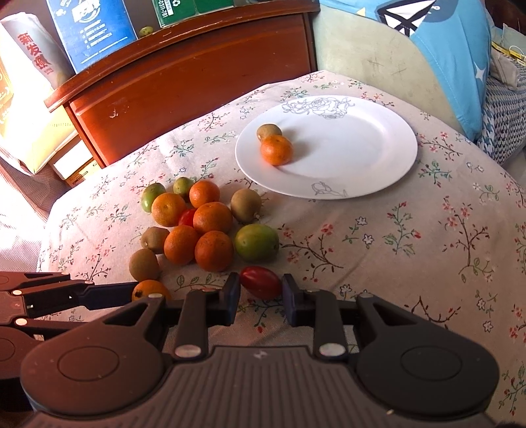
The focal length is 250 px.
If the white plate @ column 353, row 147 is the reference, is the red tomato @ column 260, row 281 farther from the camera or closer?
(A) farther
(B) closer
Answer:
(B) closer
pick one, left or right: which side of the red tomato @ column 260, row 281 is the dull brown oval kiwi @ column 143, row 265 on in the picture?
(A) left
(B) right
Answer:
(A) left
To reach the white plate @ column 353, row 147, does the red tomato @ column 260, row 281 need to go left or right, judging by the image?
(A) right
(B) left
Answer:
(A) right
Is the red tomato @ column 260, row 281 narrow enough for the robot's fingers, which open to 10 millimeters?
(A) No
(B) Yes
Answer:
(A) No
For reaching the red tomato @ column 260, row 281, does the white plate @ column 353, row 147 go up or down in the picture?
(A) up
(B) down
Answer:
(B) down
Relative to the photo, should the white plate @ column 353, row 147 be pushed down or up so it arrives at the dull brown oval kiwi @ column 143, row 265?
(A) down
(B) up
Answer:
(A) down
